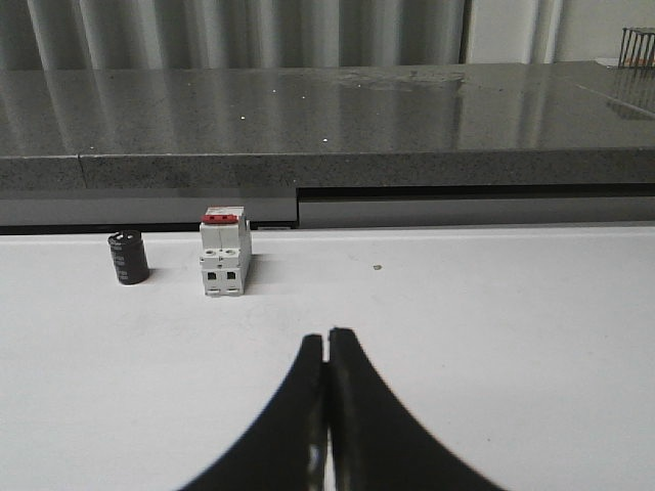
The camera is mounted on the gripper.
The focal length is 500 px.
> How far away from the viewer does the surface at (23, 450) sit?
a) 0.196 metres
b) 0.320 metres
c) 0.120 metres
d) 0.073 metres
b)
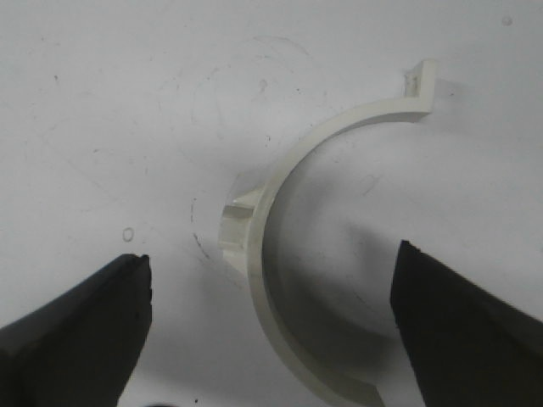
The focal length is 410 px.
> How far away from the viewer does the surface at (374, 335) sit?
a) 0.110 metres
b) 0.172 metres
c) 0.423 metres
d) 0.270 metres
b)
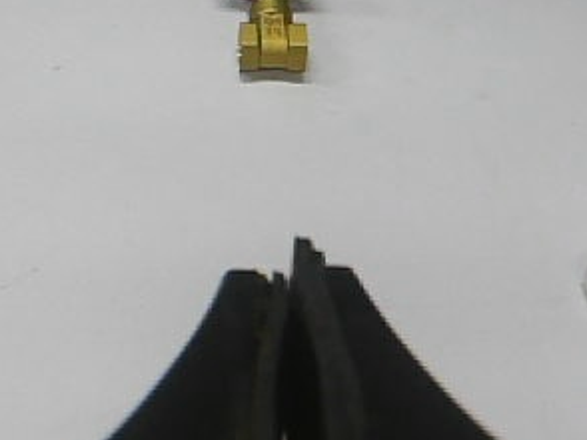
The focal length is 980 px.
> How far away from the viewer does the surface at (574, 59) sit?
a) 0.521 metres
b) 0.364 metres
a)
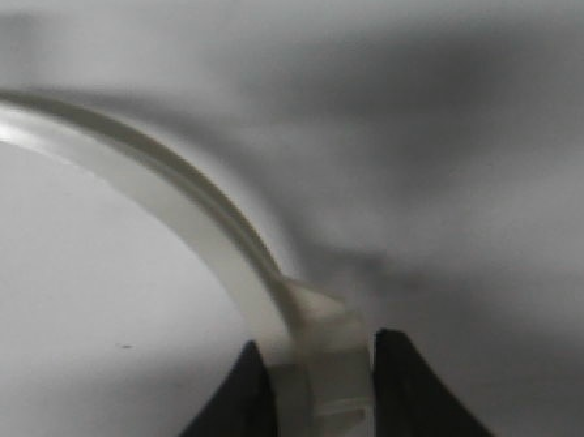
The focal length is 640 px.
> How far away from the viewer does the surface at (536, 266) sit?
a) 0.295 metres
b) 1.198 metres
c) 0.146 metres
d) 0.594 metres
c)
